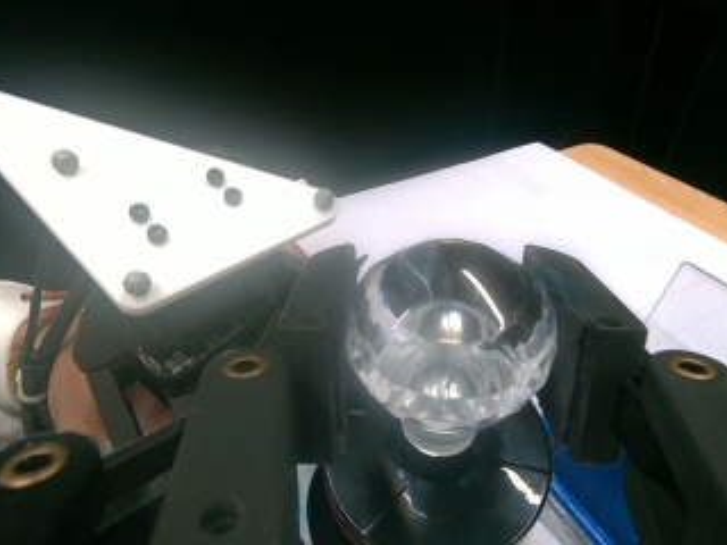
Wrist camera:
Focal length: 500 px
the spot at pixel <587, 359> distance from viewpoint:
7 centimeters.
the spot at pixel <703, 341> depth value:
25 centimeters.
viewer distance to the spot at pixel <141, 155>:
13 centimeters.
